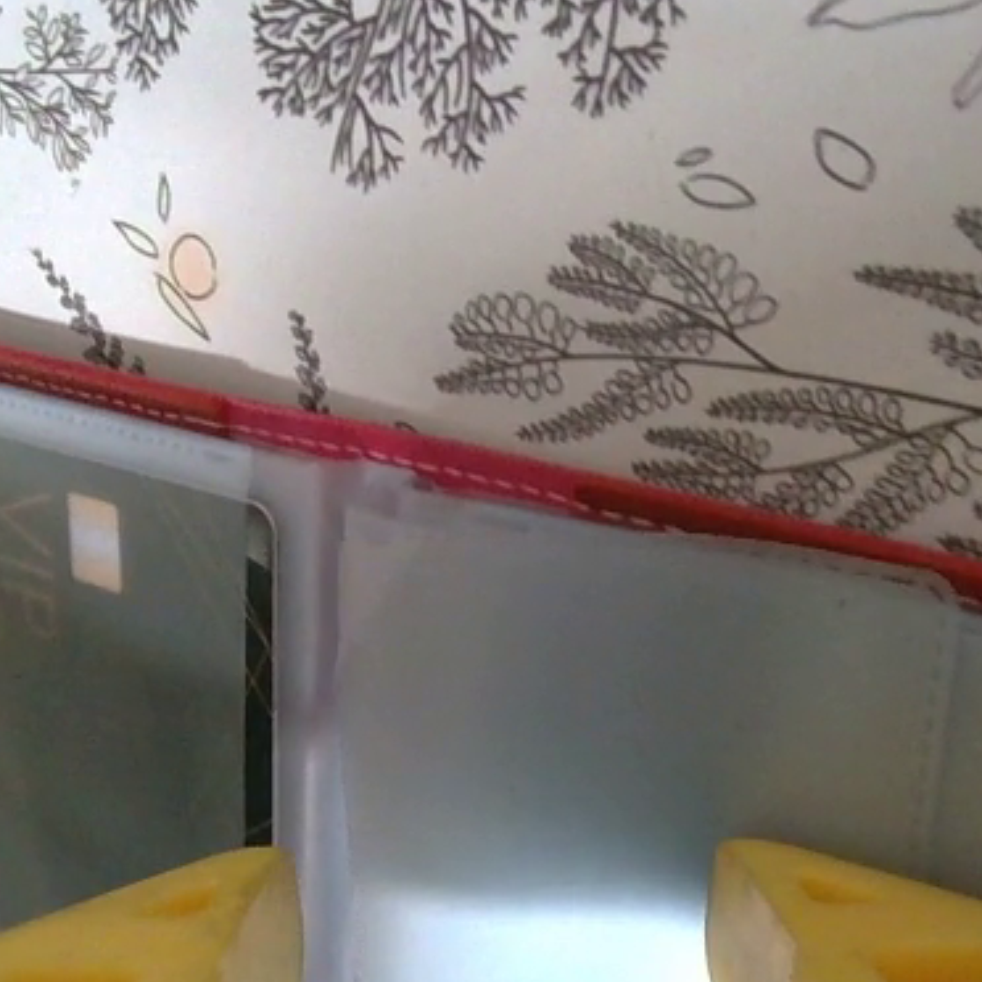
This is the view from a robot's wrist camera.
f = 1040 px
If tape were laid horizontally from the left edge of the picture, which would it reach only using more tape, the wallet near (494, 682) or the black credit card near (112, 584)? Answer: the wallet
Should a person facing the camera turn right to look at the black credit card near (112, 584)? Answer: yes
